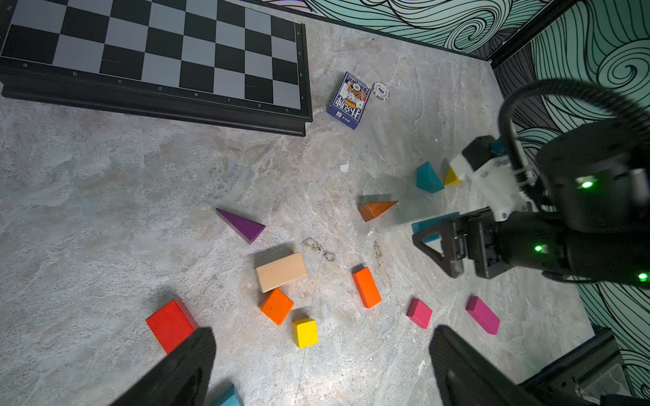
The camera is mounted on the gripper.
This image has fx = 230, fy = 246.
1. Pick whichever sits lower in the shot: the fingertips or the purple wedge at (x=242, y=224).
The fingertips.
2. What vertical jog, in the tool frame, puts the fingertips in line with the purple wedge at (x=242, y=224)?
Down 5.6 cm.
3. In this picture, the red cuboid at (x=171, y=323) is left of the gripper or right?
Left.
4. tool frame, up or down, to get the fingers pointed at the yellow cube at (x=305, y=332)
Down.
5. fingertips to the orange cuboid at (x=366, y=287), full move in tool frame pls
Right 6.6 cm, down 16.0 cm and forward 18.5 cm.
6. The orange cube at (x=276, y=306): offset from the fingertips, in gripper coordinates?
Left 5.2 cm, down 13.1 cm and forward 12.8 cm.
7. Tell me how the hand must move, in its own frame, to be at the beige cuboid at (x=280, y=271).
Left 4.9 cm, down 10.5 cm and forward 15.4 cm.
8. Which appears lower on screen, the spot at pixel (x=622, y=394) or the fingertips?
The spot at pixel (x=622, y=394).
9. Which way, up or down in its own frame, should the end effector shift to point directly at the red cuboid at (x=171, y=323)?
Down.
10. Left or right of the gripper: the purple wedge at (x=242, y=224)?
Left.
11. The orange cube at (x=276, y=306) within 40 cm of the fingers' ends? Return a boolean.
True
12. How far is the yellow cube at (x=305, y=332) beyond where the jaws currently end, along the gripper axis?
~12.0 cm.
